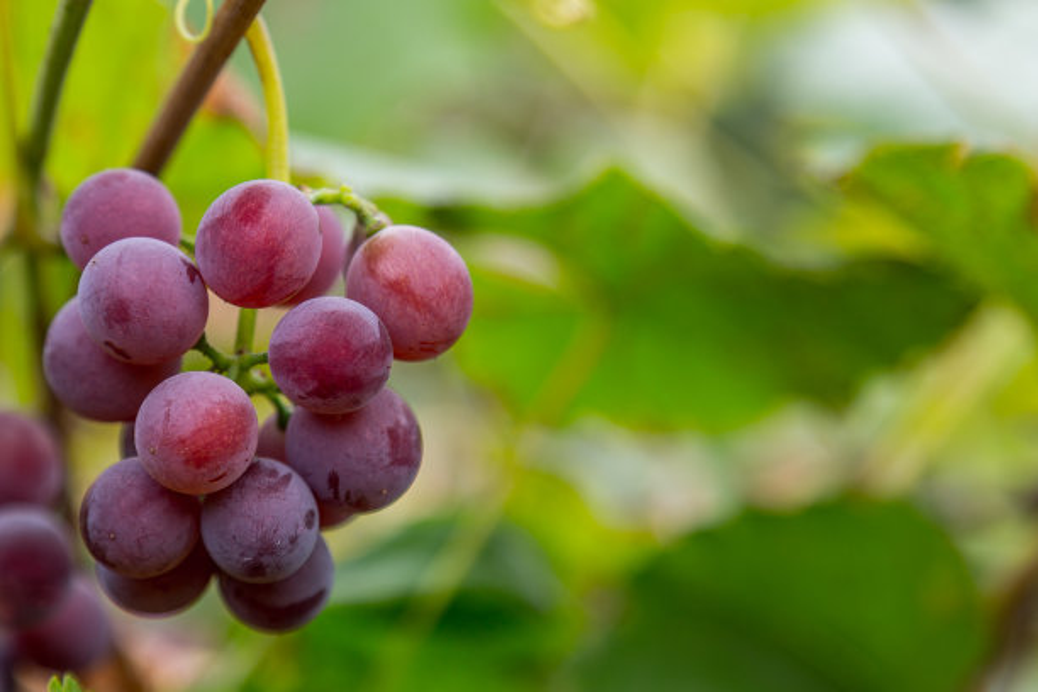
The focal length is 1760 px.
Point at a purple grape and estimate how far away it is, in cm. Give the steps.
Position in the image: (357, 453)
Endpoints: (290, 463), (421, 443)
Apparent span = √((421 - 290)² + (463 - 443)²) = 133 px
Physical span ≈ 2.2 cm
Distance = focal length × physical span / apparent span = 1760 × 2.2 / 133 = 29.1 cm
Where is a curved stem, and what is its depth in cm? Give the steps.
Position in the image: (272, 100)
Endpoints: (258, 17), (285, 182)
Apparent span = √((285 - 258)² + (182 - 17)²) = 167 px
Physical span ≈ 2.8 cm
Distance = focal length × physical span / apparent span = 1760 × 2.8 / 167 = 29.5 cm
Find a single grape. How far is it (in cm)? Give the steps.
Position in the image: (95, 372)
Endpoints: (44, 340), (141, 401)
Apparent span = √((141 - 44)² + (401 - 340)²) = 115 px
Physical span ≈ 1.9 cm
Distance = focal length × physical span / apparent span = 1760 × 1.9 / 115 = 29.1 cm
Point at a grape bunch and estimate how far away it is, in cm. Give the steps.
Position in the image: (211, 418)
Endpoints: (190, 604), (272, 180)
Apparent span = √((272 - 190)² + (604 - 180)²) = 432 px
Physical span ≈ 6.9 cm
Distance = focal length × physical span / apparent span = 1760 × 6.9 / 432 = 28.1 cm
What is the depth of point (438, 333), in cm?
28.7
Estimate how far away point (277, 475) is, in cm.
28.3
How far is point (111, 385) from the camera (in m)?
0.293
